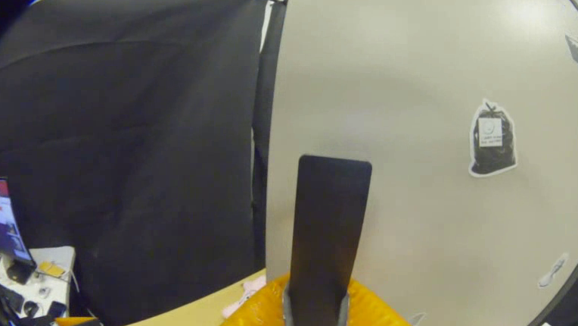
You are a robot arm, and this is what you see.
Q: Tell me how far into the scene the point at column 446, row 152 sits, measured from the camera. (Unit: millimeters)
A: 128
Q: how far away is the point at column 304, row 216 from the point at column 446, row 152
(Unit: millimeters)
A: 100
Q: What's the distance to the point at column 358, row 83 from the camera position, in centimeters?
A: 13.4
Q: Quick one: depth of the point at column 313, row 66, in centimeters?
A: 13.7
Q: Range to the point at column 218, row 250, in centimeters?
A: 66.0
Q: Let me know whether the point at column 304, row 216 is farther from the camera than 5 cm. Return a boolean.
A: true
